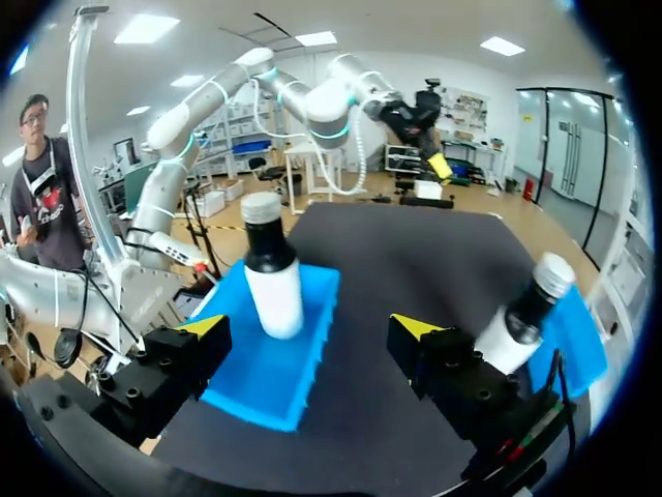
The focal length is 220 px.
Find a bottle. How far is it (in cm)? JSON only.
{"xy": [270, 261], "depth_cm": 22.1}
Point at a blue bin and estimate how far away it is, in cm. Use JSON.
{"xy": [261, 385], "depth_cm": 22.5}
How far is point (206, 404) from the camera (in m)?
0.195
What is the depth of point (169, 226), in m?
0.489
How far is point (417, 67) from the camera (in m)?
2.795
